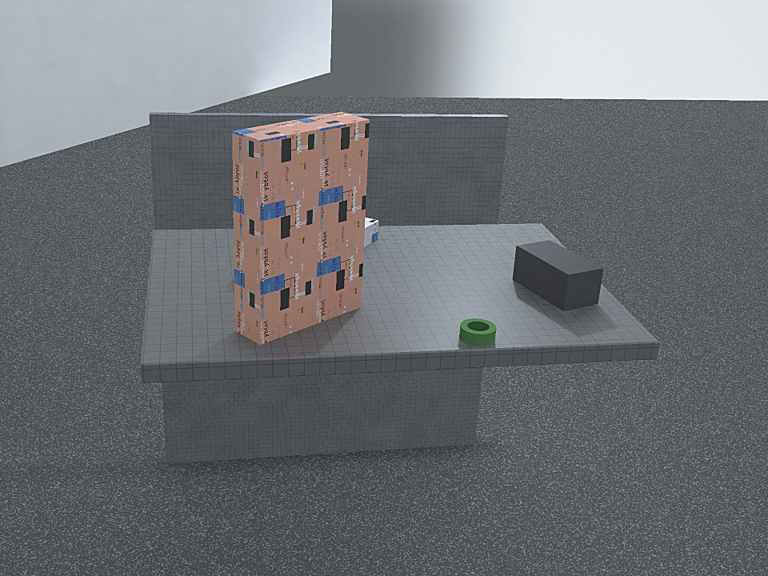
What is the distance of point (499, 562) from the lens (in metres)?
1.974

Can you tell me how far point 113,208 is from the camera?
386.0 cm

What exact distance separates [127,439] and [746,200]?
3202mm

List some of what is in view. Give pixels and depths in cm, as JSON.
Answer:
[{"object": "box", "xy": [298, 222], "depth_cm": 129.0}]

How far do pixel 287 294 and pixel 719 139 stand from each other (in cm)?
471.0

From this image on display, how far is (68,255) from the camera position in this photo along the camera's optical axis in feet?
11.083

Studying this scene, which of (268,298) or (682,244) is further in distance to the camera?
(682,244)

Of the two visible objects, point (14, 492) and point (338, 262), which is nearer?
point (338, 262)

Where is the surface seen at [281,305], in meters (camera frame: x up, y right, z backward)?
(-0.024, -0.142, -1.315)

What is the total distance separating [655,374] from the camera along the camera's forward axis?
9.093ft

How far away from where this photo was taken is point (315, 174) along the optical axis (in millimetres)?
1284

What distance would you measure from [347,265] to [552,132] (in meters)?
4.244

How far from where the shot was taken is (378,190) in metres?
2.063

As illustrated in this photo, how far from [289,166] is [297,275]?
0.529 feet

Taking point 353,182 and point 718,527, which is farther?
point 718,527

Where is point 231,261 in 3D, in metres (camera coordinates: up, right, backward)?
(0.045, -0.254, -1.586)

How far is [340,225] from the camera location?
1.351 metres

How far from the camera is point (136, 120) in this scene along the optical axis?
5029 mm
